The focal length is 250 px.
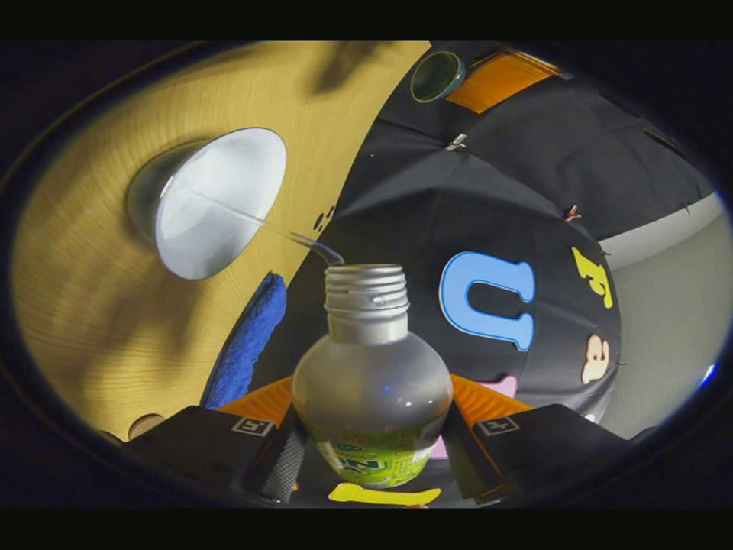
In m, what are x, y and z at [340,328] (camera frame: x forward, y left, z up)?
(0.086, 0.009, -0.021)

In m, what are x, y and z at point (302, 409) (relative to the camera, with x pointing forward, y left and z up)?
(0.080, 0.025, -0.057)

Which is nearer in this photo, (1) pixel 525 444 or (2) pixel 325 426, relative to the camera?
(1) pixel 525 444

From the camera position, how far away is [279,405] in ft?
0.296

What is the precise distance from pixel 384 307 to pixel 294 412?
6.3cm

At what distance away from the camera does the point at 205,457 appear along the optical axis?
0.041 metres

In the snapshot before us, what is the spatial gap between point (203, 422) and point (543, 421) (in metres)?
0.125

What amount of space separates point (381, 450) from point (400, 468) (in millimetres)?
31

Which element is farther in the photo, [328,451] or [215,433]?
[328,451]

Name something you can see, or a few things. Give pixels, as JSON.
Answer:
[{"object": "white teacup", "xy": [207, 208]}, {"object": "blue towel", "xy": [243, 344]}, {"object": "water bottle", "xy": [370, 382]}]

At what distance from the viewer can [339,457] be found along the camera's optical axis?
80 millimetres

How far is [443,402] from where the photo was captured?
0.262 feet

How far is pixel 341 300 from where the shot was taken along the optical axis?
0.085 metres

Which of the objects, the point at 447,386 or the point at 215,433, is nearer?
the point at 215,433

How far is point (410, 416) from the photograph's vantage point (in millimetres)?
71

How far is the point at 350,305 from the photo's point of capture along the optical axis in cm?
8.4

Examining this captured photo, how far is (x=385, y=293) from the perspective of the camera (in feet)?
0.277
